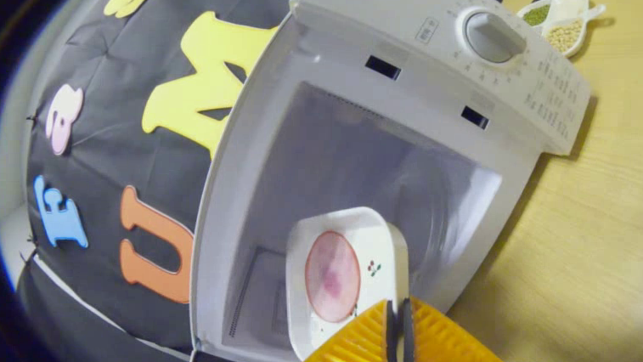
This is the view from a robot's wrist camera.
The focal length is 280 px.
Q: Please give distance of point <413, 119> from the microwave at pixel <429, 9>.
A) 8.6cm
B) 2.7cm
C) 4.9cm
D) 15.4cm
A: A)
Q: State how much farther from the camera point <192, 157> is than the white plate at pixel <374, 243>.
A) 66.3cm
B) 42.7cm
C) 27.5cm
D) 17.7cm
A: B)
Q: What depth does the camera see point <529, 233> at?
A) 26.4cm
B) 18.7cm
A: B)
Q: Given the microwave at pixel <429, 9> and point <234, 165>, return the one farther from the camera.
A) point <234, 165>
B) the microwave at pixel <429, 9>
A: A)
